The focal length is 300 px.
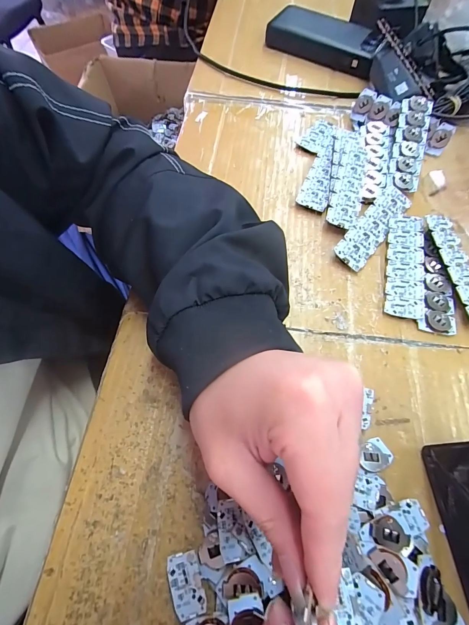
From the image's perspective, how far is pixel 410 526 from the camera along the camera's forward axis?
0.178m

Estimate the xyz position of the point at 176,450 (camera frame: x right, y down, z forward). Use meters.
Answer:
(-0.039, 0.093, 0.203)

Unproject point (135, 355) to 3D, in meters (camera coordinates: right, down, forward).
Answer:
(-0.076, 0.033, 0.233)

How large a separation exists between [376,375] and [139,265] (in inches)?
7.48

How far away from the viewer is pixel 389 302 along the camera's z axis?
0.813 ft

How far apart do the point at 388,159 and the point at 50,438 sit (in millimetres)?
452

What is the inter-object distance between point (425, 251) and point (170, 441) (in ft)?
0.866

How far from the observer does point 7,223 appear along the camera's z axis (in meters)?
0.180

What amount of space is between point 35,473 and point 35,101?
315 millimetres

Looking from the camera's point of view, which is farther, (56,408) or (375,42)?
(375,42)

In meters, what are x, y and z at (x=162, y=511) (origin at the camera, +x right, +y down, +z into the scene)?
(-0.045, 0.124, 0.189)

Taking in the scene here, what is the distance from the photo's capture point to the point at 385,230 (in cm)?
28.1

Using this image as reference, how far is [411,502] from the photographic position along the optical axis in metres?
0.184

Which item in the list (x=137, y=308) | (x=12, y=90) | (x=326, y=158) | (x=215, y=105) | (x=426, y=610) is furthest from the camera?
(x=215, y=105)

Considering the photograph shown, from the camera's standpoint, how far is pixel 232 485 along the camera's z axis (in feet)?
0.439

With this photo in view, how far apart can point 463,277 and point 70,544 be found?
0.343 metres

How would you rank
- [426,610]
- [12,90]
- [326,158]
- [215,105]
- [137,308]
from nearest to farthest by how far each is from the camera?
[426,610], [12,90], [137,308], [326,158], [215,105]

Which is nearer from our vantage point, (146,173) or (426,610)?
(426,610)

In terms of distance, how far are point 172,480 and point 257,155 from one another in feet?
1.048

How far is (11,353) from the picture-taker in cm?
22.8

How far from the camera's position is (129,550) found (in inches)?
7.07

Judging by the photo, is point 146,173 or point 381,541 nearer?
point 381,541

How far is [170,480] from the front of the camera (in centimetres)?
19.6
